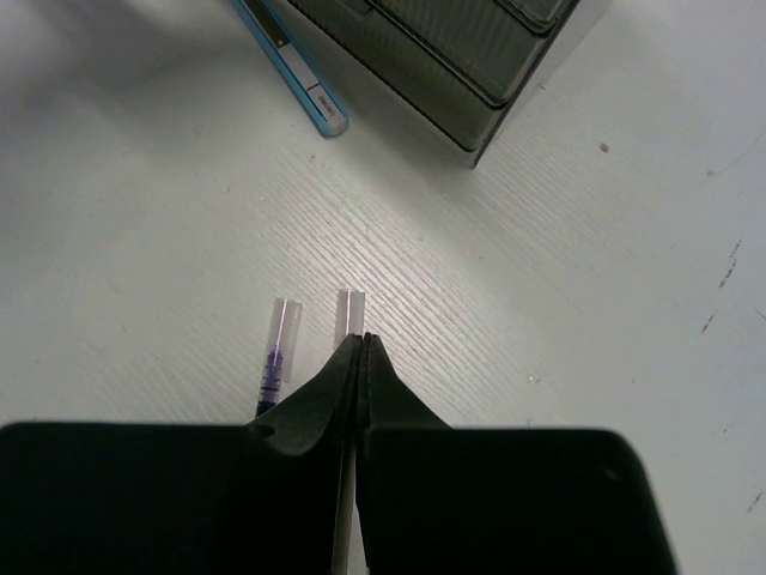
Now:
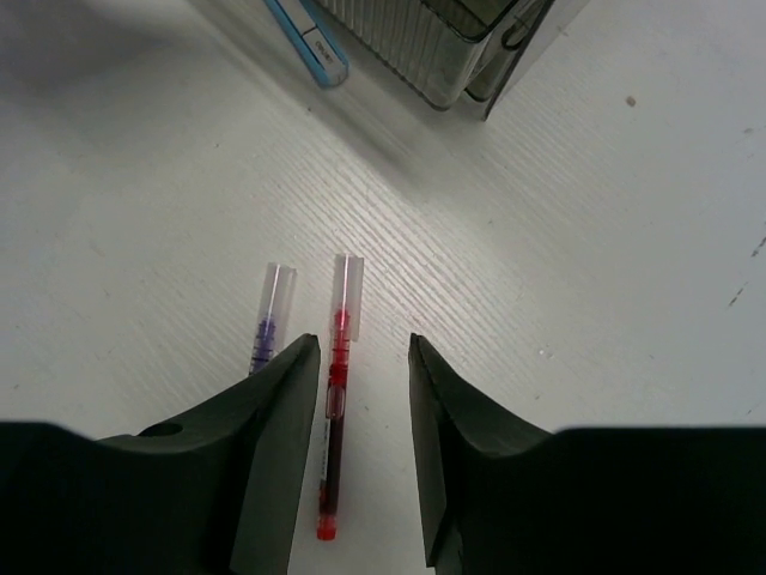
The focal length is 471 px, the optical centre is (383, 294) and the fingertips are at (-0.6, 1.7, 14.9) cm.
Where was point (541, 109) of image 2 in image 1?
[524, 155]
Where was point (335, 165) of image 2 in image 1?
[337, 207]
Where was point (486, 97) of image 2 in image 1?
[474, 148]
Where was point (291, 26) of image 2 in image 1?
[296, 83]
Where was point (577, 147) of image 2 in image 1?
[558, 189]
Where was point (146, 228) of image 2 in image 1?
[161, 266]
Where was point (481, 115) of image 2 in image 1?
[471, 163]
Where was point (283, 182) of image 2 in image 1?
[288, 223]
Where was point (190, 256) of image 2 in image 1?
[203, 293]
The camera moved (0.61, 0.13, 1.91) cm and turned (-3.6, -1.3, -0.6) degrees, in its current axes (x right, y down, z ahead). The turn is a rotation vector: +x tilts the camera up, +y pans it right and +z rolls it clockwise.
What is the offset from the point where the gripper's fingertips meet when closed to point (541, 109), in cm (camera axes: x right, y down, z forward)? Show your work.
Match in image 1: (524, 155)
Lens distortion: small
Without the rotation = (524, 155) rotated by (3.6, 1.3, 0.6) degrees = (540, 123)
Parallax in y = 123 - 109 = 14 px
Pixels from centre = 123 - 294 = -171 px
Depth = (focal length × move down - pixels from centre × move ahead) / parallax = (471 × 0.13 - (-171) × 1.91) / 14 = (61.23 - (-326.61)) / 14 = 387.84 / 14 = 27.7 cm
Right of the camera ≈ 9.4 cm
Down from the camera ≈ -11.0 cm
Offset = (right, down, depth) - fingertips = (9.4, -11.0, 27.7) - (-0.6, 1.7, 14.9) = (10.0, -12.7, 12.8) cm
Between the fingers? no
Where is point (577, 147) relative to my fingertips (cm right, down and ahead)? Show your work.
Match in image 1: (558, 189)
Lens distortion: small, but there's too little parallax to triangulate reliably
Depth ≈ 26.8 cm
Right of the camera ≈ 11.2 cm
Down from the camera ≈ -8.4 cm
Offset = (right, down, depth) - fingertips = (11.2, -8.4, 26.8) - (-0.6, 1.7, 14.9) = (11.8, -10.1, 11.9) cm
Between the fingers? no
